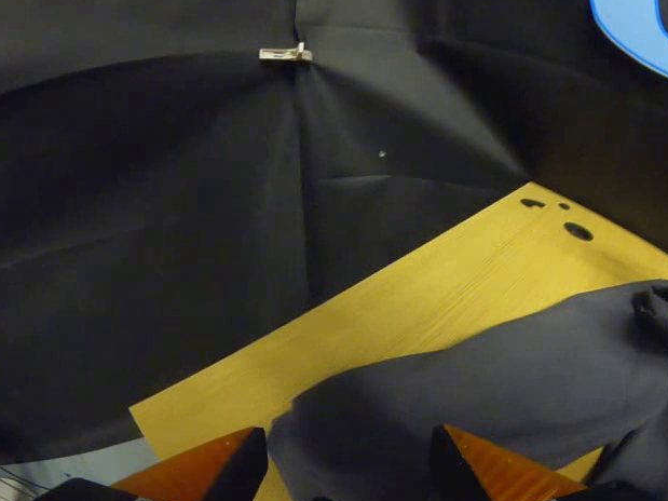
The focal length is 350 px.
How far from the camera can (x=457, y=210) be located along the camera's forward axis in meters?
0.682

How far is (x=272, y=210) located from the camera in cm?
66.0

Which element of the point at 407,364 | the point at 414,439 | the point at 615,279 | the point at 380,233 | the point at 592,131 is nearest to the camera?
the point at 414,439

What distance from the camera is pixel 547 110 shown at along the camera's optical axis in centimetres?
47.4

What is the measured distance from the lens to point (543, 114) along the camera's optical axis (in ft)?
1.599

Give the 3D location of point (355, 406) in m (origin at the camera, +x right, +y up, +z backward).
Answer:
(0.013, -0.113, -0.200)

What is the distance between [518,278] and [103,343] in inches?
29.03

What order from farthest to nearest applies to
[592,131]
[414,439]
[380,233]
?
1. [380,233]
2. [592,131]
3. [414,439]

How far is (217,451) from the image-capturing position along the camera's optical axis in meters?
0.112

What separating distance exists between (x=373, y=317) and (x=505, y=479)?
0.686 ft

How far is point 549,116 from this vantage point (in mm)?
479

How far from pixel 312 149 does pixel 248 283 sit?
0.331 m

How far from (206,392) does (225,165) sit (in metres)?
0.473

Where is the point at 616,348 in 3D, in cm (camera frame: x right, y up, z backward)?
(27.8, -10.2, -24.4)

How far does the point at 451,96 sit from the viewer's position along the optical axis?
22.79 inches

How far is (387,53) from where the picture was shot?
560 mm

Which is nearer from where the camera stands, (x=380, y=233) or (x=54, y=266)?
(x=54, y=266)

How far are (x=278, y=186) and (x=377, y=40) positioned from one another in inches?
15.00

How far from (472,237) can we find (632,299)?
0.774ft

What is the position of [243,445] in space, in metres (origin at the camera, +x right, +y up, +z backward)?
(-0.040, -0.092, -0.121)

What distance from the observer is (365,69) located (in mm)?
576

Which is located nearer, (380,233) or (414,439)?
(414,439)

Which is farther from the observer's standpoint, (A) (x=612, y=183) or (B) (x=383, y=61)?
(B) (x=383, y=61)
